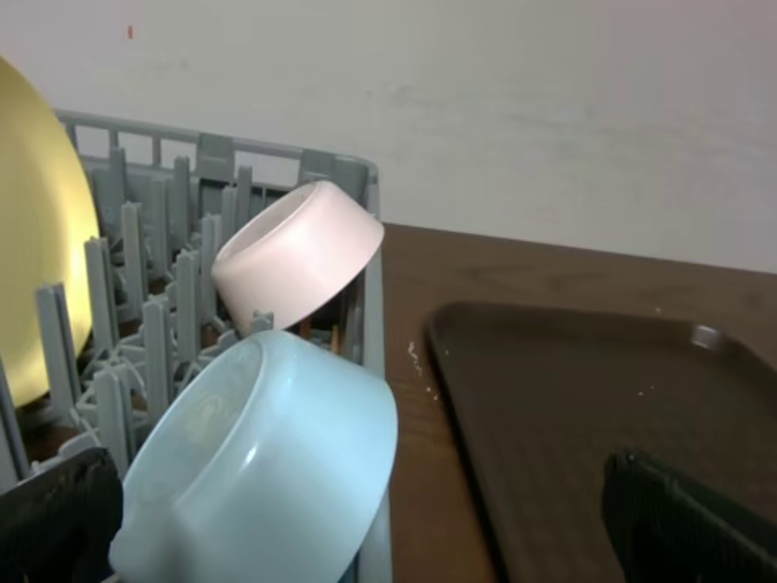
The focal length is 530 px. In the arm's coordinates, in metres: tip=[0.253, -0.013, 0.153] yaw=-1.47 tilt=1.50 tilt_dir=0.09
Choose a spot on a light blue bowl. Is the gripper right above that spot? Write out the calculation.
Light blue bowl: pixel (271, 457)
Where the gripper would land: below the picture
Error right in the picture ≈ -0.017 m
Error up in the picture ≈ 0.042 m
Picture right, in the arm's axes = (cos(yaw), sin(yaw)) = (cos(-1.47), sin(-1.47)) = (0.101, -0.995)
Picture up, in the arm's axes = (-sin(yaw), cos(yaw)) = (0.995, 0.101)
Move = error right × picture right + error up × picture up = -0.017 × (0.101, -0.995) + 0.042 × (0.995, 0.101) = (0.040, 0.021) m
New position = tip + move = (0.253, -0.013) + (0.040, 0.021) = (0.293, 0.008) m
Distance to move = √(0.040² + 0.021²) = 0.045 m
Lined up (within 0.02 m)? 0.045 ≥ 0.02, so no
